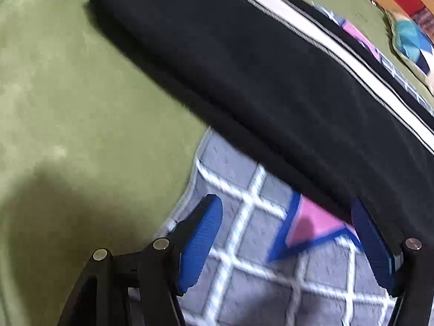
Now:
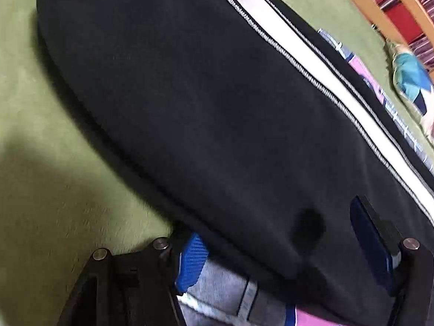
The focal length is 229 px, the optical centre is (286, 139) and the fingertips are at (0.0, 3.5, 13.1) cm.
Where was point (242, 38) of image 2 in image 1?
[244, 12]
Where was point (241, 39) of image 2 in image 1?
[244, 12]
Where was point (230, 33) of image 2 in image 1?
[234, 8]
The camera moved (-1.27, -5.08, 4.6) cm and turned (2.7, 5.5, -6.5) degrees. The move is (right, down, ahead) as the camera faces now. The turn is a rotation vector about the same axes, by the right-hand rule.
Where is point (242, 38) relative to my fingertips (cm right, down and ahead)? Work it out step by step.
Same point in image 1: (244, 12)
Lens distortion: too large to triangulate
Estimated depth ≈ 15.4 cm
Right of the camera ≈ -3.3 cm
Down from the camera ≈ -7.4 cm
Offset = (right, down, depth) − fingertips = (-3.3, -7.4, 15.4) − (0.0, 3.5, 13.1) = (-3.3, -10.9, 2.3) cm
Is that point where the fingertips would close? no
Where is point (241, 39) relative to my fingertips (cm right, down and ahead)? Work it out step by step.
Same point in image 1: (244, 12)
Lens distortion: too large to triangulate
Estimated depth ≈ 15.3 cm
Right of the camera ≈ -3.3 cm
Down from the camera ≈ -7.3 cm
Offset = (right, down, depth) − fingertips = (-3.3, -7.3, 15.3) − (0.0, 3.5, 13.1) = (-3.3, -10.8, 2.2) cm
Is that point where the fingertips would close? no
